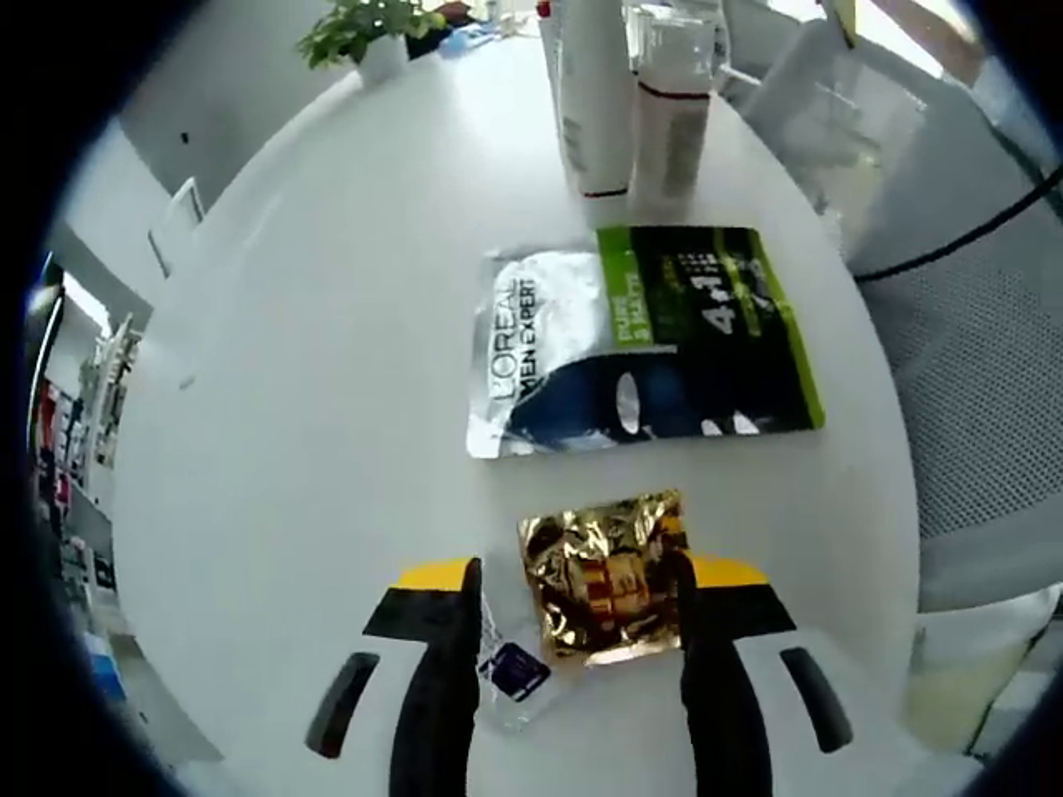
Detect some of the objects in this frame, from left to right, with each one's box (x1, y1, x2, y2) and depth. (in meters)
- silver and black packet: [467, 226, 824, 458], 0.149 m
- gold foil packet: [518, 490, 688, 666], 0.115 m

